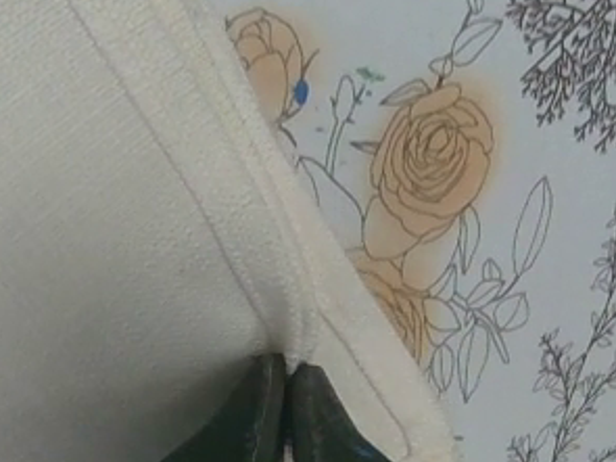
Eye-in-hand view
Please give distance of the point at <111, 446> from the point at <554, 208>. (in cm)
10.1 cm
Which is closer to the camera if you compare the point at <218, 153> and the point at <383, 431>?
The point at <218, 153>
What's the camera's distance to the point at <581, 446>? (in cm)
20.0 cm
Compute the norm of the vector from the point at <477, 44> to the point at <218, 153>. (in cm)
5.5 cm
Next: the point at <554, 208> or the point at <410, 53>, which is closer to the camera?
The point at <410, 53>
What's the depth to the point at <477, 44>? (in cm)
15.3 cm
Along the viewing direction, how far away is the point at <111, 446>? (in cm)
13.7 cm
